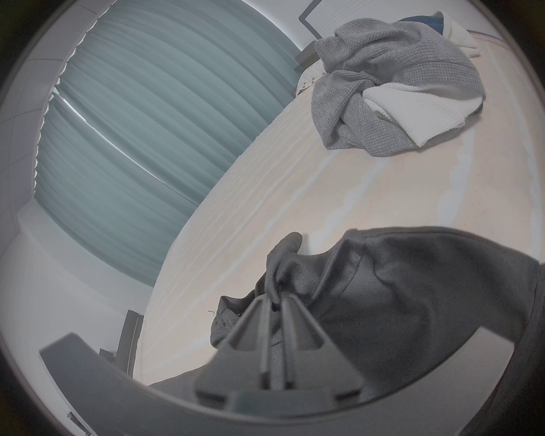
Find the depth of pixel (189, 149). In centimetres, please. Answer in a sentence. Pixel (189, 149) is at a depth of 106.3 cm.
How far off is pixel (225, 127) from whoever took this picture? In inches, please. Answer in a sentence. The camera is separated from pixel (225, 127) by 41.7 in.
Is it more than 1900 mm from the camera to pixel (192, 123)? No
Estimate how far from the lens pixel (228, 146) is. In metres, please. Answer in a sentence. From the viewpoint of this photo, pixel (228, 146) is 1.148 m away.
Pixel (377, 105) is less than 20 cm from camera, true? Yes
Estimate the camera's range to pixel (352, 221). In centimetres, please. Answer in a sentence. The distance from the camera to pixel (352, 221) is 11.4 cm.
